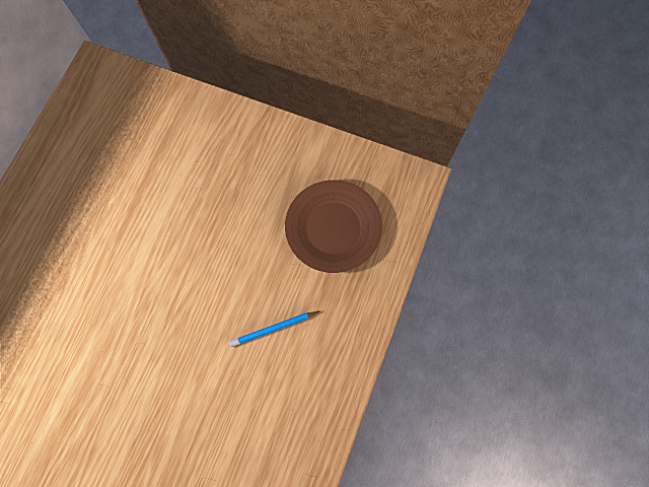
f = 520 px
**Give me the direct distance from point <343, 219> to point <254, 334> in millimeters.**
225

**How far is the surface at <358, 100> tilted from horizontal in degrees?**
90

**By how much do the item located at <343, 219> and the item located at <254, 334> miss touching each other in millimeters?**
58

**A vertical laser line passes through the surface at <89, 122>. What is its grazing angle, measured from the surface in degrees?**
90

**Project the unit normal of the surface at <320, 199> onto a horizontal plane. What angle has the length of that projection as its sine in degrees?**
26

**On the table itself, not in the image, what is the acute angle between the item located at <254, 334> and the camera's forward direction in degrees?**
74

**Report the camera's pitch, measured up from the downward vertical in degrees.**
16

